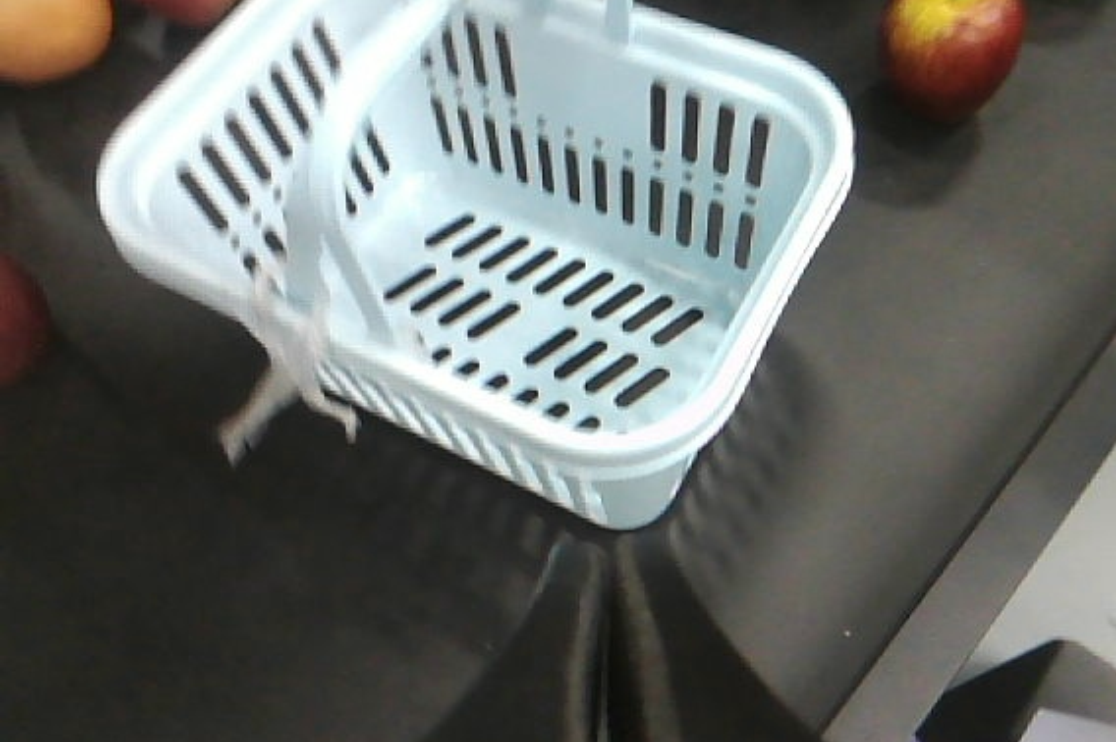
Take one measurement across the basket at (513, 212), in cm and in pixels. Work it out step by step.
Actual size ~ 27.8 cm
Opposite edges: (113, 139), (805, 266)
Apparent size = sqrt((805 - 113)**2 + (266 - 139)**2) = 704 px
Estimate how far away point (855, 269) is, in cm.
51.1
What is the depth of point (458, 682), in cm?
42.5
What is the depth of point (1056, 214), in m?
0.52
